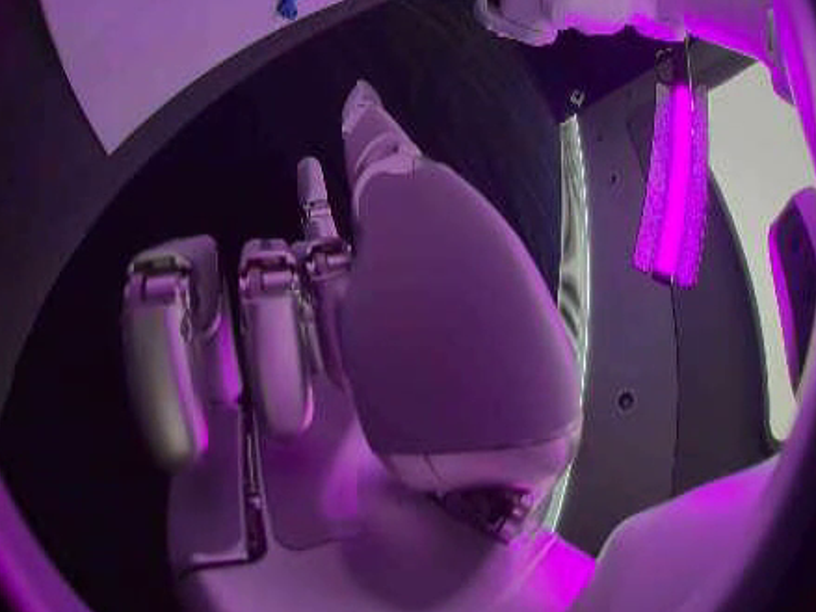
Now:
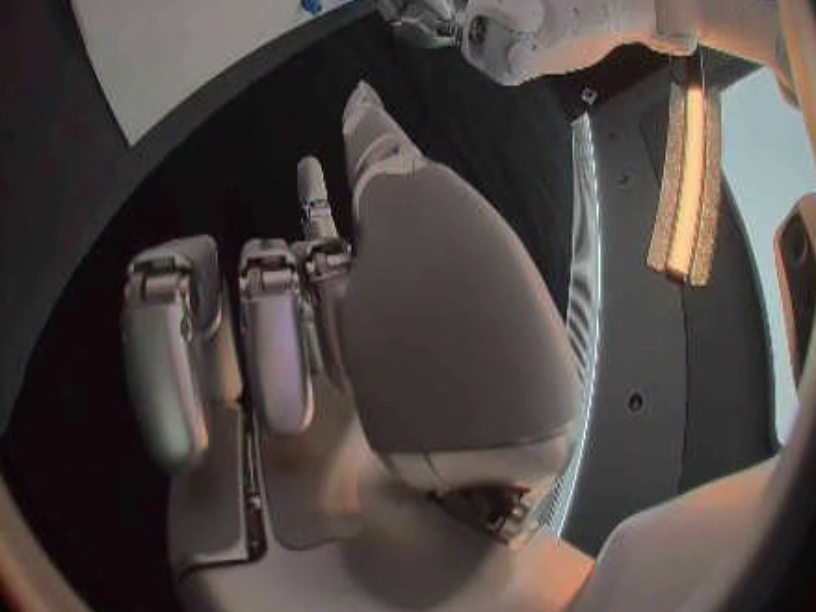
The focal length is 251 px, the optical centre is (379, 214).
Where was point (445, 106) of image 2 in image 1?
[431, 110]
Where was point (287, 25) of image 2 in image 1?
[264, 29]
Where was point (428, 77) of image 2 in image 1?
[415, 80]
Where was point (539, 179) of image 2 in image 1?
[527, 182]
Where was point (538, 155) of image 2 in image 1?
[526, 158]
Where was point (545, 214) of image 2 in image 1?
[533, 217]
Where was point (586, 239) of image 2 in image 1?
[574, 241]
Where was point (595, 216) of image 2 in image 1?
[584, 218]
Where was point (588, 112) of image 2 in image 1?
[576, 114]
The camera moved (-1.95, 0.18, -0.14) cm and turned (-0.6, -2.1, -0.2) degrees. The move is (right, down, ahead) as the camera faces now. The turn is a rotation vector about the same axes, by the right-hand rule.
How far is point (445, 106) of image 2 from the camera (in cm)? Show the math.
Same point in image 1: (431, 110)
Lens distortion: too large to triangulate
Depth by eye ≈ 106.9 cm
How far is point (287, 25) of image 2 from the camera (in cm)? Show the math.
Same point in image 1: (264, 29)
Lens distortion: too large to triangulate
Depth by eye ≈ 26.1 cm
